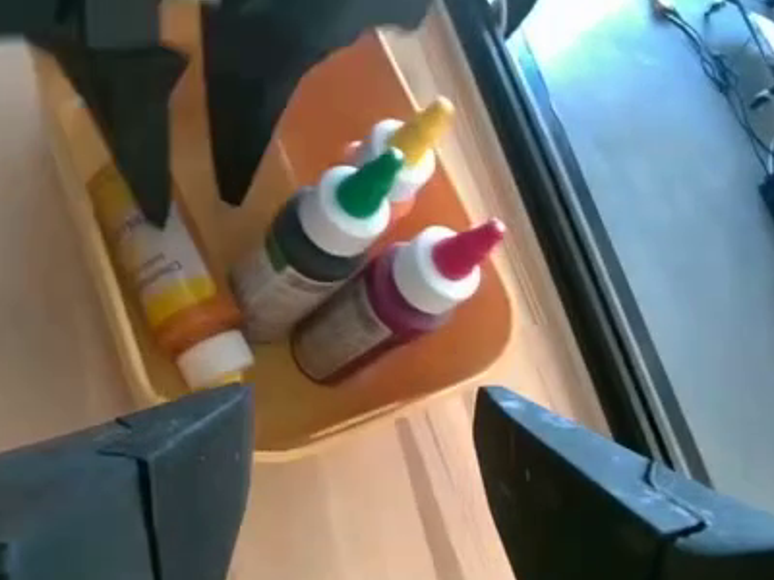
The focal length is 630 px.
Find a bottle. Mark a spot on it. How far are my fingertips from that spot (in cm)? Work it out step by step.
Where the fingertips would meet: at (374, 410), depth ~ 10.9 cm
Bottle: at (420, 279), depth ~ 20.9 cm
Forward = object depth - fingertip depth = 20.9 - 10.9 = 10.0 cm
Right of the fingertips ~ 2.5 cm
Down from the fingertips ~ -2.7 cm
Total distance = sqrt(forward**2 + right**2 + down**2) = sqrt(10.0**2 + 2.5**2 + (-2.7)**2) = 10.7 cm
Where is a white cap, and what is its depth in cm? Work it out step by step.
Location: (217, 356)
Edge pixels: (182, 375), (246, 343)
Apparent size = sqrt((246 - 182)**2 + (375 - 343)**2) = 72 px
Real size ~ 2.8 cm
Distance = focal length * real size / apparent size = 630 * 2.8 / 72 = 24.5 cm
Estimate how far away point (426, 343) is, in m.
0.25
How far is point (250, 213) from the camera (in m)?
0.29
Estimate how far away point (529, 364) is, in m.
0.35
